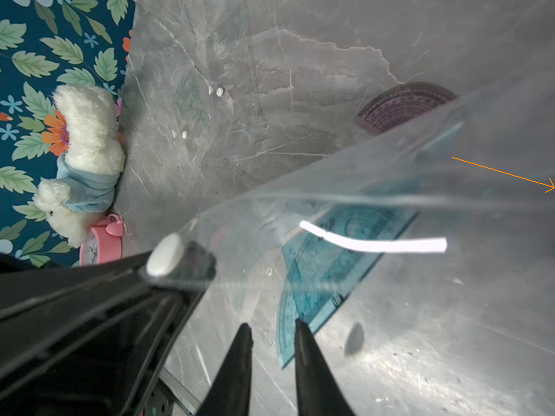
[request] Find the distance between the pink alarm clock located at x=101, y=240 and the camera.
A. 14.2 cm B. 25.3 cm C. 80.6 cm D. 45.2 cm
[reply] D
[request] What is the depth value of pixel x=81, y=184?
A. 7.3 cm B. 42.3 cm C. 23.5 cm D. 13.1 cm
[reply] B
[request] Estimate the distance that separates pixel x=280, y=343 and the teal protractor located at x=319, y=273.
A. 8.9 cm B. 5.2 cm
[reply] A
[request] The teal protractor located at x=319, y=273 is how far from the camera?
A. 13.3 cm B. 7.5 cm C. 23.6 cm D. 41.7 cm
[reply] C
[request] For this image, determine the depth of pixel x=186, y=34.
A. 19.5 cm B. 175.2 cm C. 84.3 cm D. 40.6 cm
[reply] D
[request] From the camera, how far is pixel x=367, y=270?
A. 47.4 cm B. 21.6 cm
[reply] B
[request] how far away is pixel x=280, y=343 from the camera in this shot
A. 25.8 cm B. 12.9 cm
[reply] A
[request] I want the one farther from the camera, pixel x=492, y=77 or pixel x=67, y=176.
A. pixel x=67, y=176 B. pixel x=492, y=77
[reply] A
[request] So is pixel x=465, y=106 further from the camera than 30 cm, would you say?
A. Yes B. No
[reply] B
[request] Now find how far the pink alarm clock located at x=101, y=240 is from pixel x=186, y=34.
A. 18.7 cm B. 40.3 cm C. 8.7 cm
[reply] B
